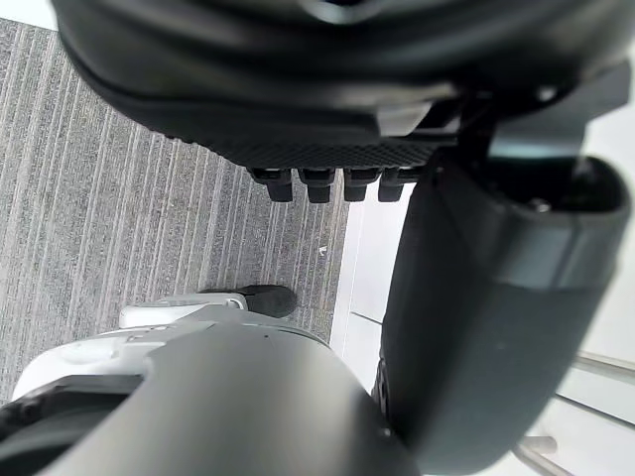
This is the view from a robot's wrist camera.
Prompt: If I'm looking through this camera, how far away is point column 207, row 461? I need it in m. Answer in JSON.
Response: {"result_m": 0.042}

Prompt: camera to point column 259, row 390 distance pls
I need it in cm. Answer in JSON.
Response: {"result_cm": 6.9}

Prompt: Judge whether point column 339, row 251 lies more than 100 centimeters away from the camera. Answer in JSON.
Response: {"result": false}

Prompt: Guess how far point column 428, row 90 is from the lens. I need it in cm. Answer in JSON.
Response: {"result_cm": 4.8}

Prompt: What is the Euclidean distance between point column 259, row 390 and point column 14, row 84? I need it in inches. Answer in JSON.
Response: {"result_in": 31.6}

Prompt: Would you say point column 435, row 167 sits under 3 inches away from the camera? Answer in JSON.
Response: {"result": true}

